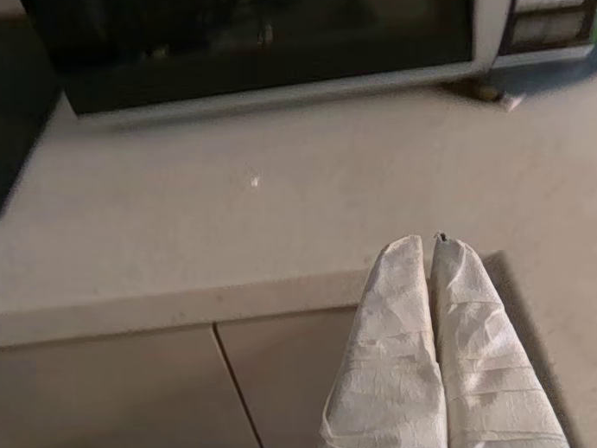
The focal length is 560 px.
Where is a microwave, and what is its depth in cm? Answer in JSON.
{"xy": [170, 43], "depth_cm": 46.5}
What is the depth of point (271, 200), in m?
0.445
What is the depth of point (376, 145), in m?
0.484
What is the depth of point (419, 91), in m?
0.539
